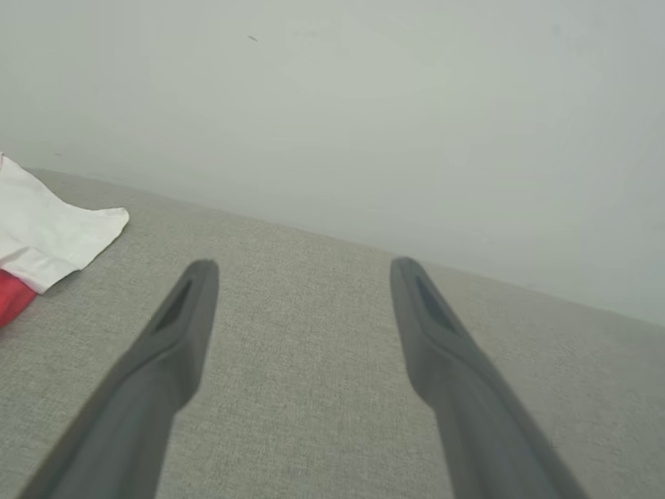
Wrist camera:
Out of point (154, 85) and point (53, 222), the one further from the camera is point (154, 85).
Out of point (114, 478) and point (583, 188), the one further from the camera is point (583, 188).
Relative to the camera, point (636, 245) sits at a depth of 68.2 cm.
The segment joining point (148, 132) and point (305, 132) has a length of 23.4 cm.
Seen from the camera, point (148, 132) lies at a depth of 63.2 cm.
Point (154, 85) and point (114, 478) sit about 64.0 cm from each other.
